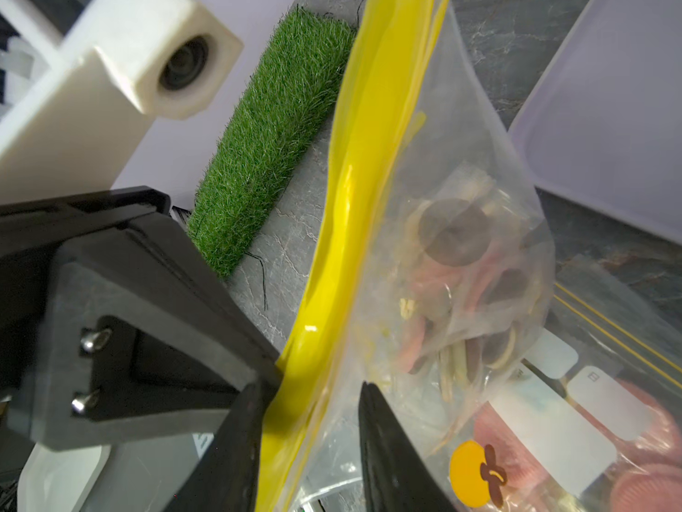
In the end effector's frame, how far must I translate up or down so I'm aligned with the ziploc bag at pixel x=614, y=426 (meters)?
The up/down offset of the ziploc bag at pixel x=614, y=426 from the tool axis, in gripper coordinates, is 0.051 meters down.
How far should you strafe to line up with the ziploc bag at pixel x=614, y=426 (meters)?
Roughly 0.139 meters to the right for the ziploc bag at pixel x=614, y=426.
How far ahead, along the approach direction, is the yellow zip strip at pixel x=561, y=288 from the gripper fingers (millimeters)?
It's 92 millimeters.
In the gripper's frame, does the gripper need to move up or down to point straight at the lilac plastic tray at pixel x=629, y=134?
In the gripper frame, pointing straight at the lilac plastic tray at pixel x=629, y=134 requires the gripper to move up.
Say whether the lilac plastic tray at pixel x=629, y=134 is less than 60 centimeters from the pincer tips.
yes
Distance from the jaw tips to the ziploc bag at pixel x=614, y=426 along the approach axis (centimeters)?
Approx. 2.7 centimeters.
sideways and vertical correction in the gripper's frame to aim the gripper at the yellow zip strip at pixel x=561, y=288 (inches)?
The alignment correction needed for the yellow zip strip at pixel x=561, y=288 in the tool frame is 6.1 inches to the right and 1.1 inches down.
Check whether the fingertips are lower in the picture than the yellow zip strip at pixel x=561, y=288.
Yes.
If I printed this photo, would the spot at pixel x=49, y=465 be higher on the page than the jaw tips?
No.
